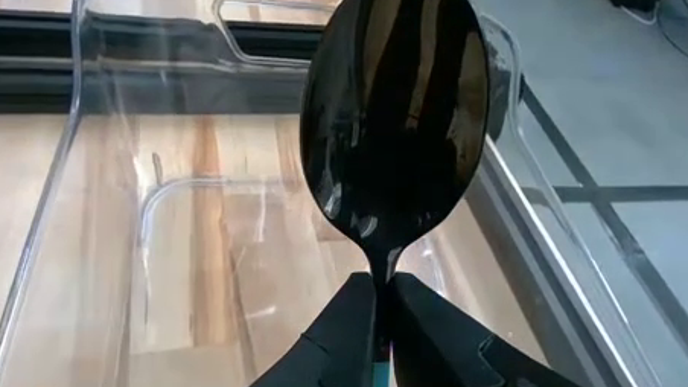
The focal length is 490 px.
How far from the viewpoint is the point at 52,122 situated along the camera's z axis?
269 millimetres

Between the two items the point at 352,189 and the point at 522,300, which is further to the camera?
the point at 522,300

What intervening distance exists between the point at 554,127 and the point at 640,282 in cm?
69.5

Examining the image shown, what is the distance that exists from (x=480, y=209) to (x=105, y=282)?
19.5 cm

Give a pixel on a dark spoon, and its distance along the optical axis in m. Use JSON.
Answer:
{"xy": [391, 111], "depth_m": 0.099}

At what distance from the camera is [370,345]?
0.237 ft

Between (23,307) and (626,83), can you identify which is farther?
(626,83)

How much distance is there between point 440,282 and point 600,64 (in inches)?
96.84

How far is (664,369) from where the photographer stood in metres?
1.26

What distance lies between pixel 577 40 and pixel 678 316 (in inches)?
60.92

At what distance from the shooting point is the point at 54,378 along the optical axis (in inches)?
7.15

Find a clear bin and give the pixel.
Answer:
(89, 125)

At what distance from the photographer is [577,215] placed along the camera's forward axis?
1.59 m

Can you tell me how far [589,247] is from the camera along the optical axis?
1.50 m

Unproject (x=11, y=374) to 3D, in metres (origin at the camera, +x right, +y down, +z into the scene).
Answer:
(-0.124, 0.067, 0.180)

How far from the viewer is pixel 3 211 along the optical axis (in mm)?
227

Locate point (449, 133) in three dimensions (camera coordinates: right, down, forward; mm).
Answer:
(21, -12, 100)

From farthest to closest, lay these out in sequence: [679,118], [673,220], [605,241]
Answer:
1. [679,118]
2. [673,220]
3. [605,241]

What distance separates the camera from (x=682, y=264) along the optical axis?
152.8 centimetres
